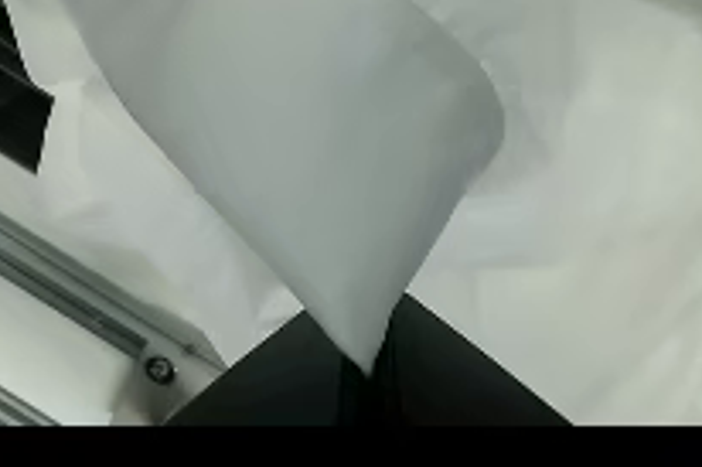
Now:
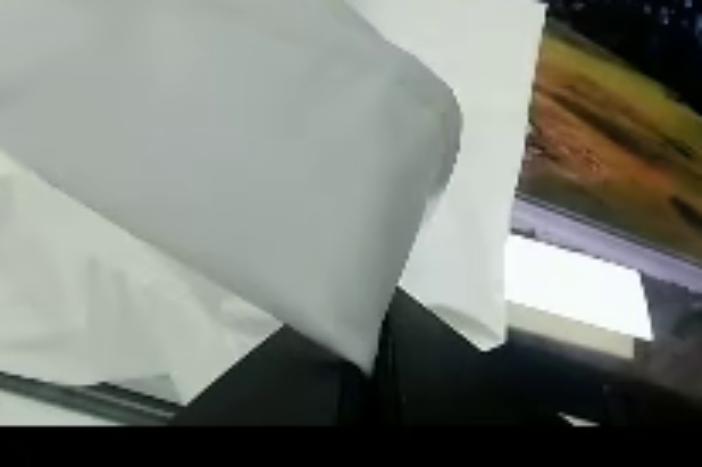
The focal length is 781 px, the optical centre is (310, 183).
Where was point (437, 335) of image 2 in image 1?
on the gripper
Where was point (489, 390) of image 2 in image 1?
on the gripper
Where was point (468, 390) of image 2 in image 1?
on the gripper
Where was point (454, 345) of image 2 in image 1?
on the gripper
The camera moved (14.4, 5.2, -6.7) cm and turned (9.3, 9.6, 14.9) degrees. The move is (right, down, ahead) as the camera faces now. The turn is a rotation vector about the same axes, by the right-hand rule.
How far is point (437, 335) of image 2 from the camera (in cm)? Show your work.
Match in image 1: it moves with the camera, so can't triangulate
Depth by eye ≈ 13.8 cm
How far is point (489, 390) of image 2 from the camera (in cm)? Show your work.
Match in image 1: it moves with the camera, so can't triangulate
Depth by eye ≈ 11.6 cm
